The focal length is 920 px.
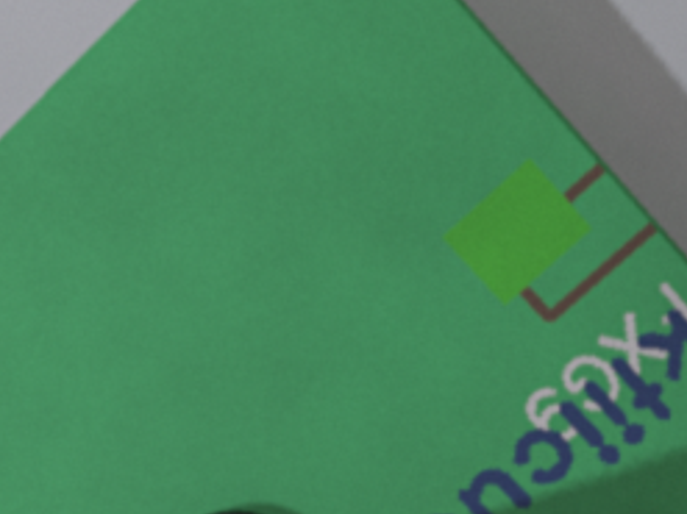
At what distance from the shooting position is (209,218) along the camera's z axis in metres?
0.13

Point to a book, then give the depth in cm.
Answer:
(357, 384), 13.2 cm

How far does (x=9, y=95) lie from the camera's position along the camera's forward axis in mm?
131

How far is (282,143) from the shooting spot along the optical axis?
12.5 cm

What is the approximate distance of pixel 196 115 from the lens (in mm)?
123
